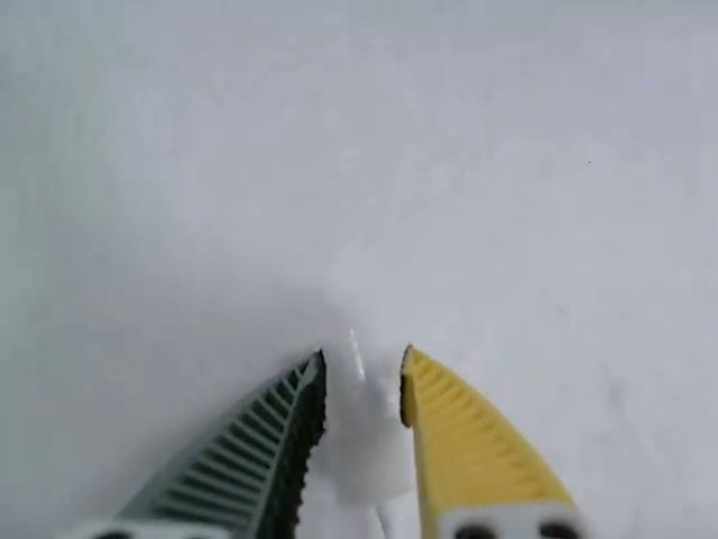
<question>At what distance from the camera does the point at (173, 117) appear?
1: 28 cm 2: 9 cm 3: 16 cm</question>
<answer>3: 16 cm</answer>
<question>Estimate the distance between the camera and the point at (331, 170).
1: 16 cm 2: 9 cm</question>
<answer>1: 16 cm</answer>
<question>What's the camera's distance to the point at (589, 434)?
1: 29 cm 2: 56 cm 3: 107 cm 4: 15 cm</question>
<answer>4: 15 cm</answer>
<question>How far off is the point at (305, 110) from whoever took this picture?
1: 31 cm 2: 16 cm</question>
<answer>2: 16 cm</answer>
<question>What is the true 3D distance from the point at (523, 490) to the point at (615, 395)?
1: 6 cm 2: 3 cm 3: 9 cm 4: 4 cm</question>
<answer>3: 9 cm</answer>
<question>Depth of the point at (523, 490) from the viewer?
1: 9 cm 2: 18 cm</question>
<answer>1: 9 cm</answer>
<question>Camera distance of the point at (615, 395)?
1: 8 cm 2: 16 cm</question>
<answer>2: 16 cm</answer>
